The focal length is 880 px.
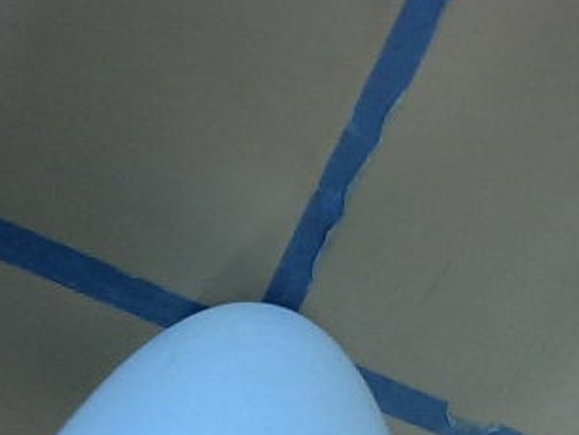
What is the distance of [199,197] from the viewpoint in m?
0.219

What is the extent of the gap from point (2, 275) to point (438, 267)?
0.109m

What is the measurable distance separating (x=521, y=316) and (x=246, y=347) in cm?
8.6

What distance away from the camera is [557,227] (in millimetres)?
225

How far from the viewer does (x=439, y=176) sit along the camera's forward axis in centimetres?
22.0

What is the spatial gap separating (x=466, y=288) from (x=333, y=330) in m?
0.036

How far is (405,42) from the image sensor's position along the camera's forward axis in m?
0.214

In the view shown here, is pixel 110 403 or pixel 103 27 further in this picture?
pixel 103 27

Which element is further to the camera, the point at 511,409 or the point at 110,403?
the point at 511,409

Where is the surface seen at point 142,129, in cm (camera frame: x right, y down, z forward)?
(-3.5, -2.1, 21.5)

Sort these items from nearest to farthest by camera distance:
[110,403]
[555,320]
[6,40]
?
1. [110,403]
2. [6,40]
3. [555,320]

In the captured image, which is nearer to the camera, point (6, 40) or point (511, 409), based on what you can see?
point (6, 40)

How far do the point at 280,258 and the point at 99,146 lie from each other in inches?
2.02

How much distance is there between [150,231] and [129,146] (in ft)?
0.070

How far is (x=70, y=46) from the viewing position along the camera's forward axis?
21.0 cm

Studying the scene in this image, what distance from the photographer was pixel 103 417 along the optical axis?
0.511 feet

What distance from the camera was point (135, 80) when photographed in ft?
0.697

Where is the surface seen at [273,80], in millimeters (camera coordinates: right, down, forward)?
(-4, -32, 214)

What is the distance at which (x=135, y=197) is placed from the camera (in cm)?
21.8

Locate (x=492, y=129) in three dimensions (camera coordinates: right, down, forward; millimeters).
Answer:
(51, -22, 219)

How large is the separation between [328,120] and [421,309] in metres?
0.055

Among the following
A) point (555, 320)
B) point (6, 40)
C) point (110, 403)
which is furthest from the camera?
point (555, 320)

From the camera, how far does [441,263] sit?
0.225 metres
